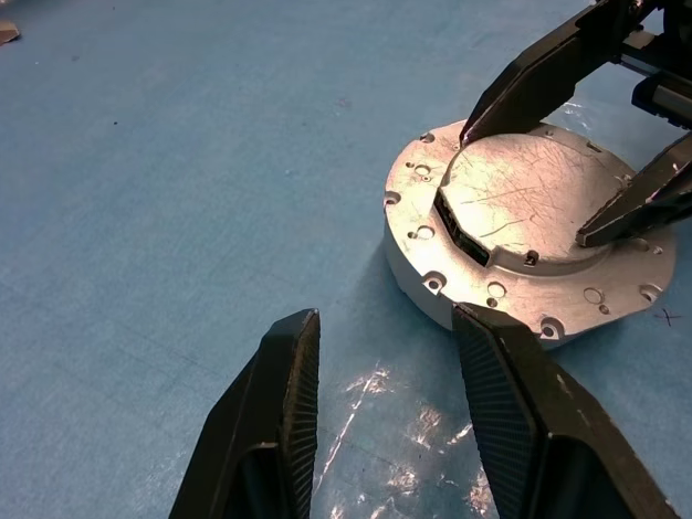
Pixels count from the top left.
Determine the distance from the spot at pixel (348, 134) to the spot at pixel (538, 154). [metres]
0.104m.
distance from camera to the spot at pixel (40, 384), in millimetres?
152mm.
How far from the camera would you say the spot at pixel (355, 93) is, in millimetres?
246mm.
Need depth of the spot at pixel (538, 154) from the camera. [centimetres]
14.7cm.
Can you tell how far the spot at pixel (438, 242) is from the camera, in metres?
0.136m.
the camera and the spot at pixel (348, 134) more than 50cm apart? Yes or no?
No.
